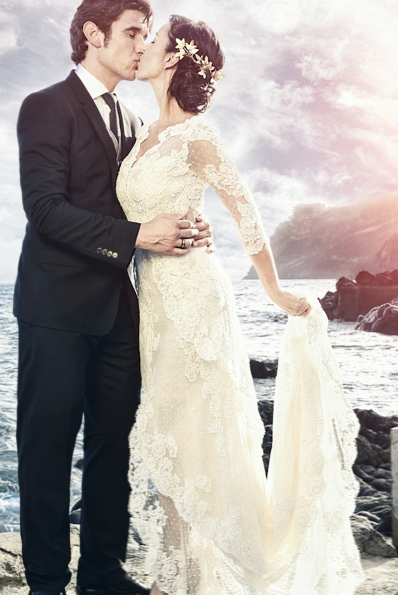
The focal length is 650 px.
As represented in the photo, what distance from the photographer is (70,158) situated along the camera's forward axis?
2843 millimetres

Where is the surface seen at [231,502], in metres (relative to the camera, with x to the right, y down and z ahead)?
(0.13, 0.86, 2.76)

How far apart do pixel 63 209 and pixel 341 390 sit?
1.51 metres

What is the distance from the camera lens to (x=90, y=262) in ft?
9.36

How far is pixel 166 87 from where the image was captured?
114 inches

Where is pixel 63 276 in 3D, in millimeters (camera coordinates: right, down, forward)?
(-587, -92, 2806)

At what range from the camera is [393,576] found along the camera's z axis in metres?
3.36

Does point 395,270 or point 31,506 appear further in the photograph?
point 395,270

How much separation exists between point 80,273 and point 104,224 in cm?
27

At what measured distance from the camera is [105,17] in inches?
118

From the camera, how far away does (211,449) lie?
2.80 metres

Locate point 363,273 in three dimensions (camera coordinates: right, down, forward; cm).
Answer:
(975, -144, 3977)

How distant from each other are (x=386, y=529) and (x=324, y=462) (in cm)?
255

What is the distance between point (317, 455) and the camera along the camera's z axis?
2.94 metres

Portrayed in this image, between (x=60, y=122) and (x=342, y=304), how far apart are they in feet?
123

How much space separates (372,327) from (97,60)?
31607 millimetres

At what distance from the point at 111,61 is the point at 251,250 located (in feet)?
3.61

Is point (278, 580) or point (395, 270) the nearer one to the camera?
point (278, 580)

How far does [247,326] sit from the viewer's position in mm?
29071

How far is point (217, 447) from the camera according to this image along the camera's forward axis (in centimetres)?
279
